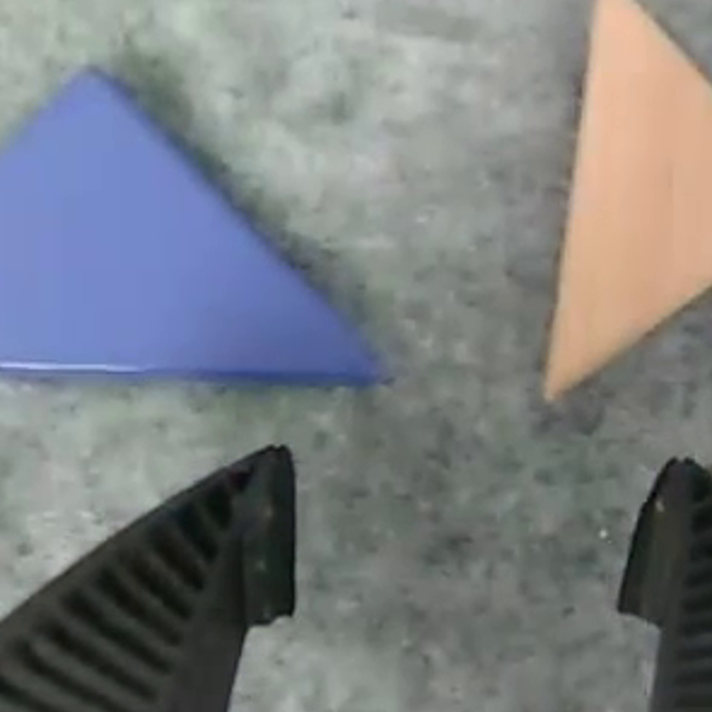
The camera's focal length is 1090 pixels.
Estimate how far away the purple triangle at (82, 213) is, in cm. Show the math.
Physical size ~ 3.3 cm
Edges: (79, 371), (85, 72)
Size in pixels = sqrt((85 - 79)**2 + (371 - 72)**2) = 299 px
Distance from the camera = focal length * physical size / size in pixels = 1090 * 3.3 / 299 = 12.0 cm
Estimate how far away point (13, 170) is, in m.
0.12
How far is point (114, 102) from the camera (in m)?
0.12
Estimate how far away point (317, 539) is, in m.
0.13
